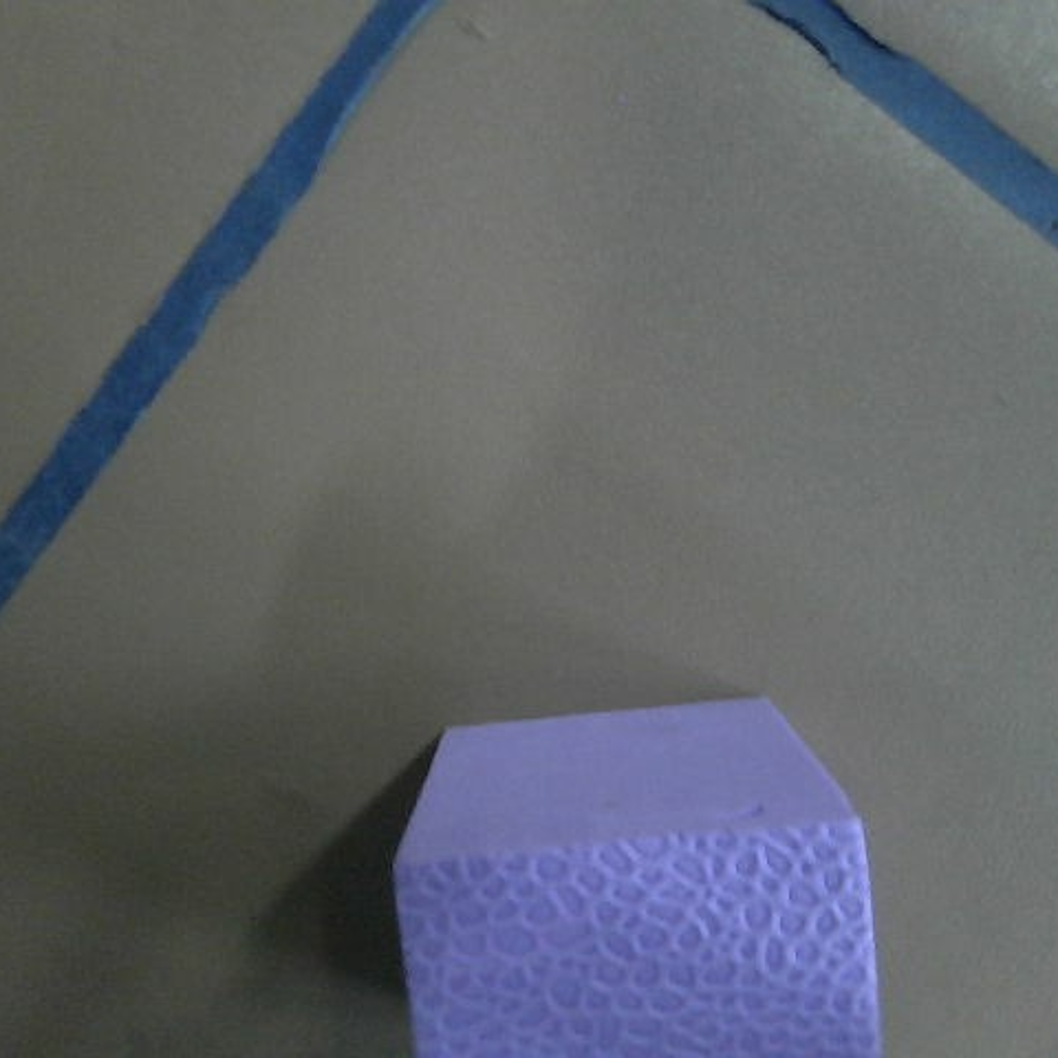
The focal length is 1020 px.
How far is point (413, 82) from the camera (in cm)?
18.0
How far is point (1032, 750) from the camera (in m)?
0.190
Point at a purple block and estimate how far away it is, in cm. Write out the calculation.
Position in the image: (638, 882)
Opposite edges: (397, 905), (867, 874)
Span in the image = √((867 - 397)² + (905 - 874)²) = 471 px
Physical span ≈ 6.1 cm
Distance from the camera = focal length · physical span / span in the image = 1020 · 6.1 / 471 = 13.2 cm
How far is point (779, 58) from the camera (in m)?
0.179
